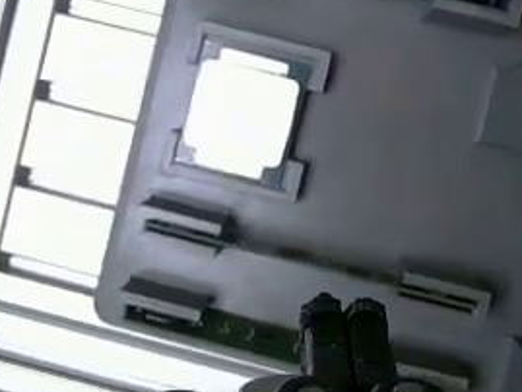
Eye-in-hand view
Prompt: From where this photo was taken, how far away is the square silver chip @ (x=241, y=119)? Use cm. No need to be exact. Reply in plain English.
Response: Its depth is about 31 cm.

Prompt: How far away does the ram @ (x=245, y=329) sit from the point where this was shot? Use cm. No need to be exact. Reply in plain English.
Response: I'd estimate 32 cm.

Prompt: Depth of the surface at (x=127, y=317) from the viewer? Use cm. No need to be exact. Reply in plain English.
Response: Roughly 31 cm from the viewpoint.

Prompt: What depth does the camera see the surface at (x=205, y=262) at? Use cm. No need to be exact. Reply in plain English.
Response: About 33 cm.

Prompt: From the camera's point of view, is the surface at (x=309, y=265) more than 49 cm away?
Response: no

